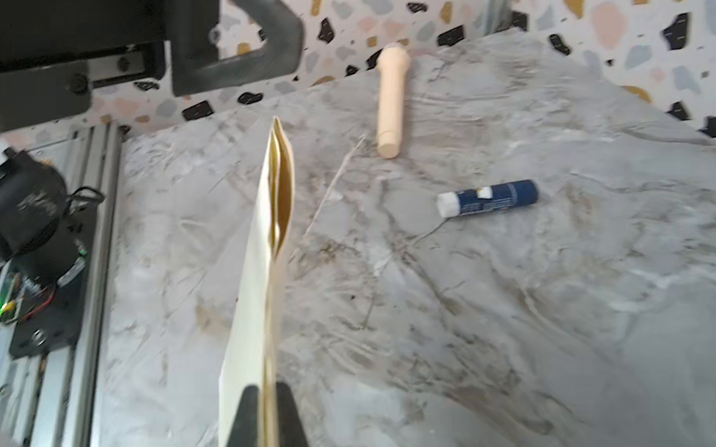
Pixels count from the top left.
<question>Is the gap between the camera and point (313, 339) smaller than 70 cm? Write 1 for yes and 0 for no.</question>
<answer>1</answer>
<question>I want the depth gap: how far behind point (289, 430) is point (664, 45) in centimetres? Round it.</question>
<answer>52</answer>
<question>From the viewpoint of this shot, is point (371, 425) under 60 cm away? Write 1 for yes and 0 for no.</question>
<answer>1</answer>
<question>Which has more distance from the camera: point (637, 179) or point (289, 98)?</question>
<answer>point (289, 98)</answer>
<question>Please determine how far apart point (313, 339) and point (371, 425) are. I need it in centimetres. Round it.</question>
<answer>8</answer>
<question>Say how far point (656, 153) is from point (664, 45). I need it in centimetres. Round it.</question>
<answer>15</answer>
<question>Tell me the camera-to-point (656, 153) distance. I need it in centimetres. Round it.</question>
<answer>56</answer>
